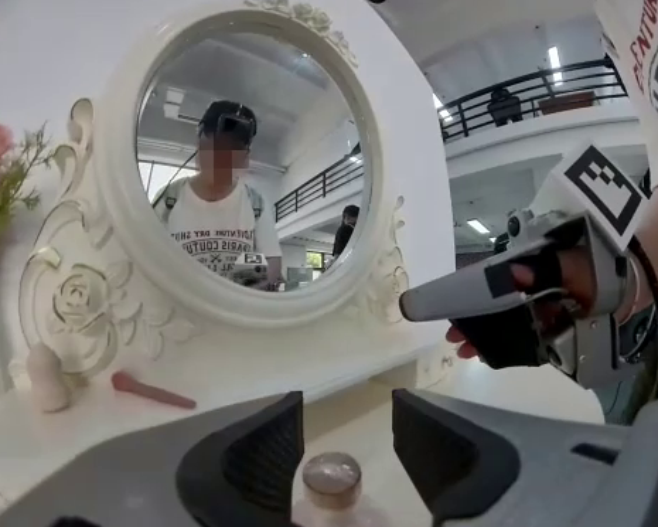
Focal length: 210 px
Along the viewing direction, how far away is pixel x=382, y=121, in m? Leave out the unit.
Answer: 0.504
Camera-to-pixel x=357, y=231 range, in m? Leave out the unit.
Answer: 0.454
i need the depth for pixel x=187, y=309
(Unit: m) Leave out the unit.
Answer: 0.226
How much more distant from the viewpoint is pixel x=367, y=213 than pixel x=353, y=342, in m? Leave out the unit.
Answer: 0.074
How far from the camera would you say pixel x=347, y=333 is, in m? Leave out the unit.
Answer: 0.383
